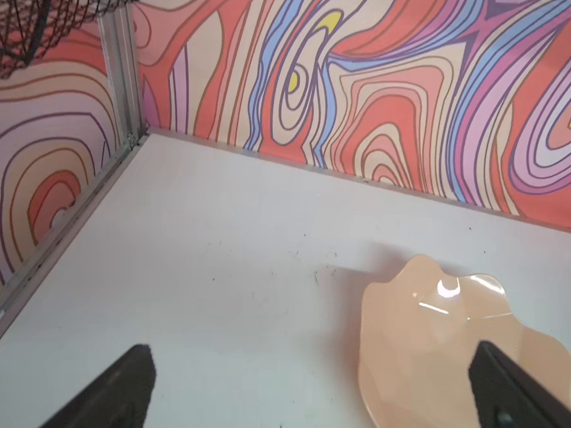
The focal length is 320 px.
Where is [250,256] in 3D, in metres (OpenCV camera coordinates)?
(-0.046, 0.051, 0.447)

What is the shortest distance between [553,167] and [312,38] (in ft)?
1.629

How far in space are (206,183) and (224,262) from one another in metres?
0.142

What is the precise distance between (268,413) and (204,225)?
0.772 feet

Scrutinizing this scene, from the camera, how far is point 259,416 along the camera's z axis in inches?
13.11

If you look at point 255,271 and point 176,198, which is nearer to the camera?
point 255,271

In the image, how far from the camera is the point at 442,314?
1.377ft

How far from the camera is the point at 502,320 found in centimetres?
40.3

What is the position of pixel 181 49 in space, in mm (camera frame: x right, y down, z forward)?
(-166, -248, 506)

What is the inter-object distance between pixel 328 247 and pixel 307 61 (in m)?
0.276

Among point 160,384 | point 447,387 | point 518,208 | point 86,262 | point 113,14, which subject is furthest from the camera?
point 518,208

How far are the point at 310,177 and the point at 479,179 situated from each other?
0.329 meters

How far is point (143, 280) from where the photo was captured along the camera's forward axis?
0.402 m

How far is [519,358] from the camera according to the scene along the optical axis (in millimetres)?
387

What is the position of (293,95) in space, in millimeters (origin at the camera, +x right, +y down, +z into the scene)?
(15, -190, 531)

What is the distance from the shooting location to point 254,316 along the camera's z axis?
395mm

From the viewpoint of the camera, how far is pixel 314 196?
0.546m

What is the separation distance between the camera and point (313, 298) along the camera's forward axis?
422mm

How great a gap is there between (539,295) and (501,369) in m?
0.542

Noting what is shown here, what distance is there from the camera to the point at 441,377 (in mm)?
382

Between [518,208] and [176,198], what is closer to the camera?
[176,198]

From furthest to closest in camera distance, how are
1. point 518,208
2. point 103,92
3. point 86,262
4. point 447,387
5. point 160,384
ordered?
point 518,208, point 103,92, point 86,262, point 447,387, point 160,384

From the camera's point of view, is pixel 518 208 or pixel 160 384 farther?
pixel 518 208
